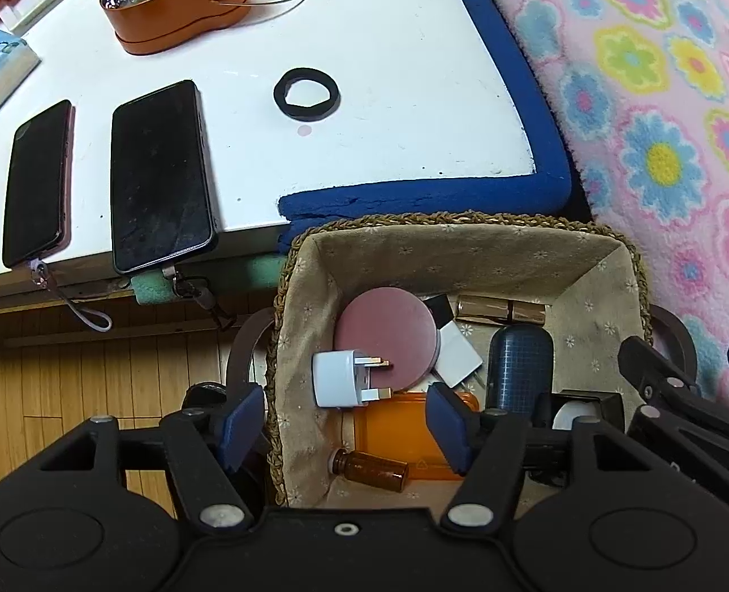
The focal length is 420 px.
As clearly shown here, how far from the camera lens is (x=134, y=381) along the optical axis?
0.521 m

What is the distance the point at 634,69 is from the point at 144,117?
37.8 cm

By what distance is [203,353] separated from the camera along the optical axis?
533 millimetres

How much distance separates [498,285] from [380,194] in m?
0.110

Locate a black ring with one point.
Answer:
(307, 94)

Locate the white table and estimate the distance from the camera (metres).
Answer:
(372, 38), 0.318 metres

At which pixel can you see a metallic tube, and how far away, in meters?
(500, 309), 0.303 meters

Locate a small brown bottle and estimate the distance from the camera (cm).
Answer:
[372, 469], 25.5 cm

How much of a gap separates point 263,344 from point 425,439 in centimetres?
12.8

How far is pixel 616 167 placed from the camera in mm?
250

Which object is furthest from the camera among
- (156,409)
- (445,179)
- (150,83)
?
(156,409)

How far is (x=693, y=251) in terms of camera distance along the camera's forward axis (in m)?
0.207

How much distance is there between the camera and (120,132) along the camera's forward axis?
0.276 m

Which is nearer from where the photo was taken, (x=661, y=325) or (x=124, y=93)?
(x=661, y=325)

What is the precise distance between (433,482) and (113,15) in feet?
1.550

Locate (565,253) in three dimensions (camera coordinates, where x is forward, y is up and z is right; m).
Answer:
(0.257, 0.028, 0.133)

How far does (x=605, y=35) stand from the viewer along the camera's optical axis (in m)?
0.246

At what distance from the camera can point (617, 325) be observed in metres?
0.247

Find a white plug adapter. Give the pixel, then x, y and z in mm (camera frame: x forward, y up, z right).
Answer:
[341,380], at (255, -51, -14)

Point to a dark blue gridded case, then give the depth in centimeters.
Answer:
(520, 368), 28.2 centimeters

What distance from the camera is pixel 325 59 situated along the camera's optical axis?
1.017 feet

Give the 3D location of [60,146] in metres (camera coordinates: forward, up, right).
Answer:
(0.278, 0.130, -0.261)

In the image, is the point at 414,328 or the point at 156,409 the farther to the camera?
the point at 156,409
